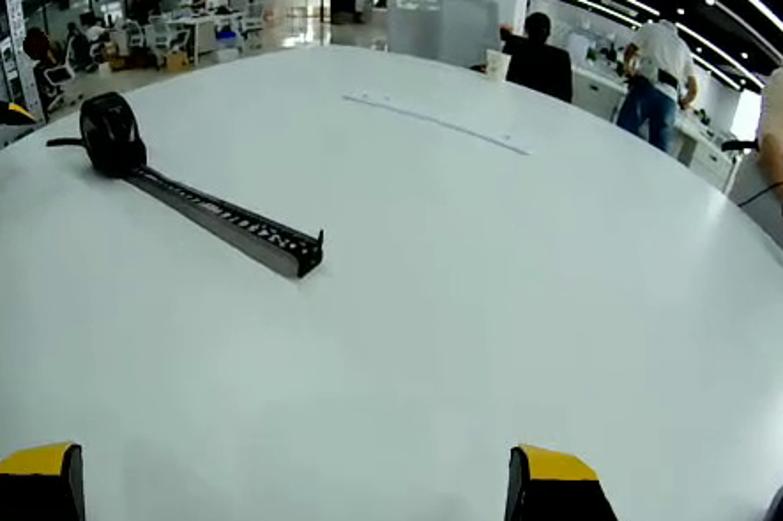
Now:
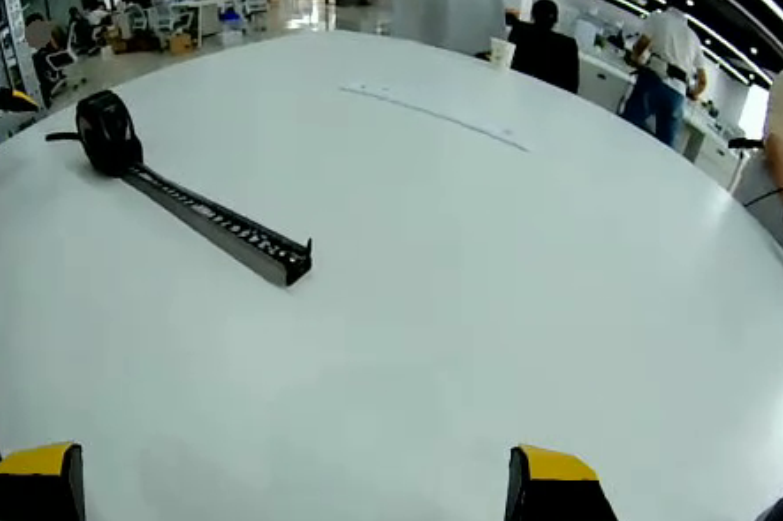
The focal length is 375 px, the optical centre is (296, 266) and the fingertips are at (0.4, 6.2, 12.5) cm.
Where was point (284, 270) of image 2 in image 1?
[295, 262]
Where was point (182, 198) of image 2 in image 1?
[188, 197]
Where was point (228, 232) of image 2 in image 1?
[237, 227]
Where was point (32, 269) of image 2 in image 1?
[32, 267]
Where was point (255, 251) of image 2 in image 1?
[265, 245]
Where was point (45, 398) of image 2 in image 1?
[41, 395]
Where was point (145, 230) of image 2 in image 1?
[150, 228]
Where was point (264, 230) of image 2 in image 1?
[273, 224]
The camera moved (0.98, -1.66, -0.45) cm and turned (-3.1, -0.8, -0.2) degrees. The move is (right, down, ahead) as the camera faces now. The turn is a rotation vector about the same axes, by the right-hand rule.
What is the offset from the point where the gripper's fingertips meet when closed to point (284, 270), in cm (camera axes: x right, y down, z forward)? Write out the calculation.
In image 1: (295, 262)
Lens distortion: small
Corrected for the turn = (295, 262) rotated by (3.1, 0.8, 0.2) degrees = (300, 242)
Shift in y = 242 − 270 = -28 px
Pixels from centre = 242 − 266 = -24 px
Depth = (focal length × move down − pixels from centre × move ahead) ÷ shift = (375 × (-1.66) − (-24) × (-0.45)) ÷ (-28) = (-622.5 − 10.8) ÷ (-28) = -633.3 ÷ (-28) = 22.6 cm
Right of the camera = (x − centre x) × depth ÷ focal length = (284 − 296) × 22.6 ÷ 375 = -0.7 cm
Down from the camera = (y − centre y) × depth ÷ focal length = (270 − 266) × 22.6 ÷ 375 = 0.2 cm
From the fingertips = (right, down, depth) − fingertips = (-0.7, 0.2, 22.6) − (0.4, 6.2, 12.5) = (-1.1, -6.0, 10.1) cm
If I closed now, would that point be between the fingertips? no
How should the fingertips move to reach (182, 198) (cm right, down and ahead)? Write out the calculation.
In image 1: (188, 197)
Lens distortion: small
Corrected for the turn = (188, 197) rotated by (3.1, 0.8, 0.2) degrees = (193, 176)
Shift in y = 176 − 198 = -22 px
Pixels from centre = 176 − 266 = -90 px
Depth = (focal length × move down − pixels from centre × move ahead) ÷ shift = (375 × (-1.66) − (-90) × (-0.45)) ÷ (-22) = (-622.5 − 40.5) ÷ (-22) = -663 ÷ (-22) = 30.1 cm
Right of the camera ≈ -9.5 cm
Down from the camera ≈ -5.7 cm
From the fingertips = (right, down, depth) − fingertips = (-9.5, -5.7, 30.1) − (0.4, 6.2, 12.5) = (-9.9, -11.9, 17.6) cm
If I closed now, would that point be between the fingertips? no
